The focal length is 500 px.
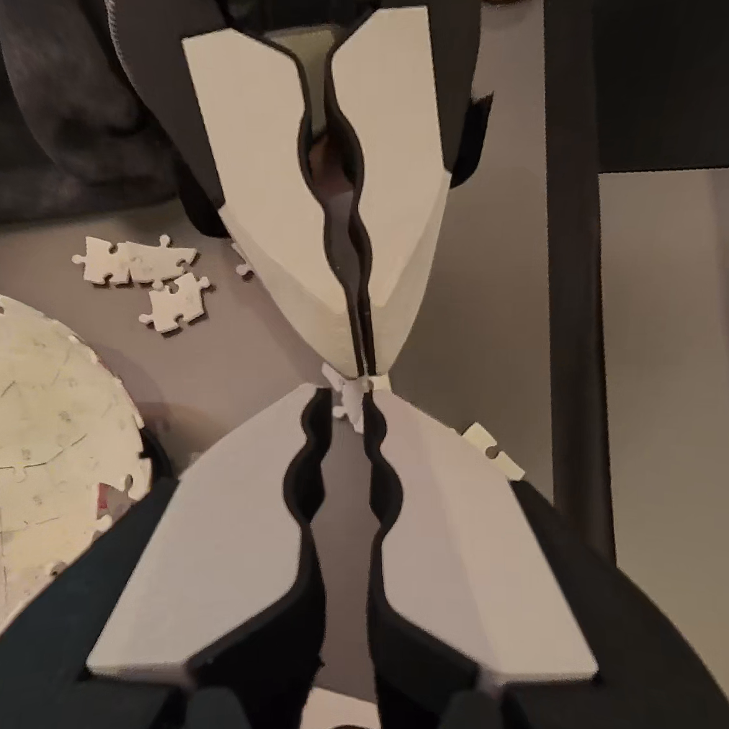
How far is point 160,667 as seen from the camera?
0.057m

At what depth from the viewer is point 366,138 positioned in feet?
0.453

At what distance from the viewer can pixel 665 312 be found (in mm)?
237

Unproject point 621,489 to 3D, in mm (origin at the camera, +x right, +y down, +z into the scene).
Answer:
(107, 55, 207)

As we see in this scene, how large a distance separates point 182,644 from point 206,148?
11.7cm

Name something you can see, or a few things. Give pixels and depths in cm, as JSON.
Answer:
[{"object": "dark rail", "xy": [579, 355], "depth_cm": 23.3}]

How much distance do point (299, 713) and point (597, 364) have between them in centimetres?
19.7

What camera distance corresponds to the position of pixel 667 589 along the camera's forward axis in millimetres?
190

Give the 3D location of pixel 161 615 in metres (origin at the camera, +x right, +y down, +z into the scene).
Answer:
(-0.028, 0.035, 0.064)

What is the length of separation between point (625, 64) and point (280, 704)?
355 millimetres

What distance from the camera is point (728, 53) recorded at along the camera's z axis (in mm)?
288

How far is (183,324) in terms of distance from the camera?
265 millimetres

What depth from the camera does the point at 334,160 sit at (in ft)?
0.596

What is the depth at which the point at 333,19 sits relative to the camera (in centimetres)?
15.4
